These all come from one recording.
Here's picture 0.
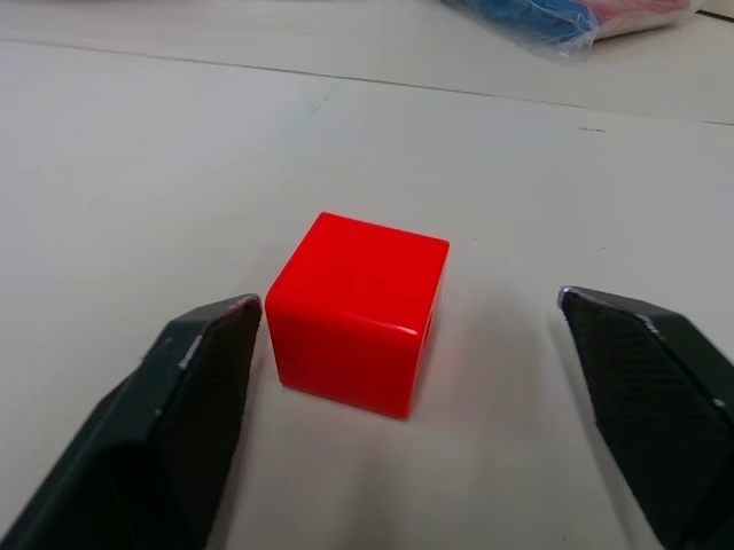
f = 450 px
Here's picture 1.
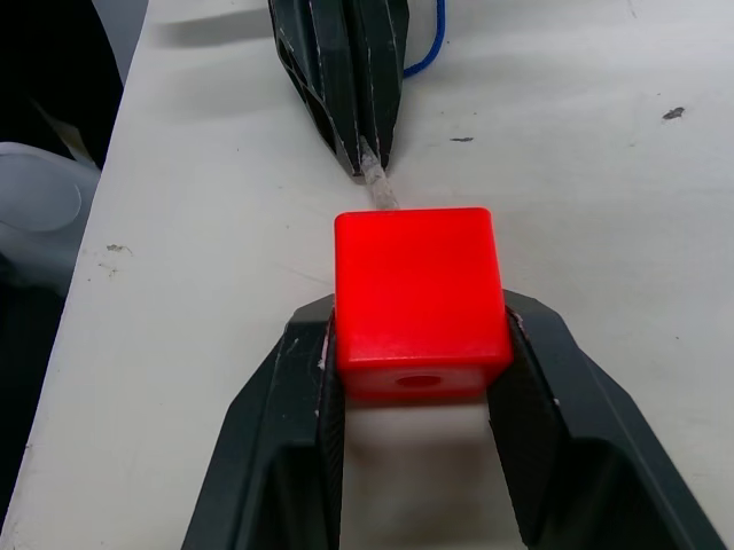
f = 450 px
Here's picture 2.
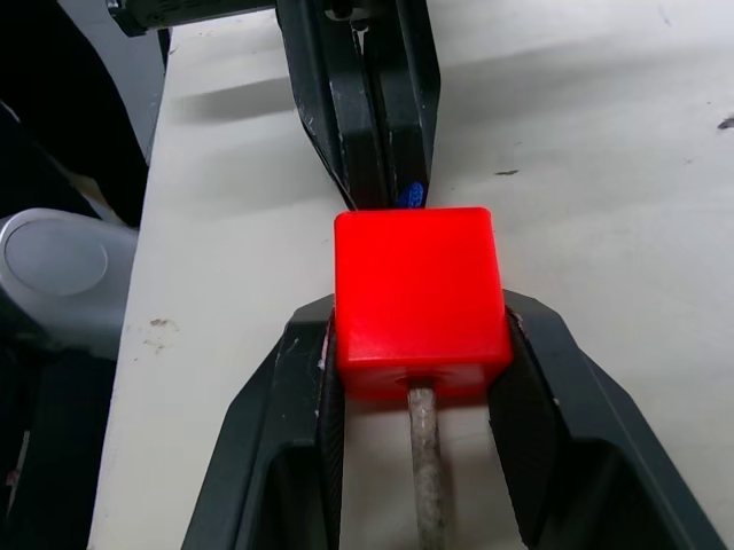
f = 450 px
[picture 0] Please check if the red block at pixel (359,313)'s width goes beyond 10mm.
Yes
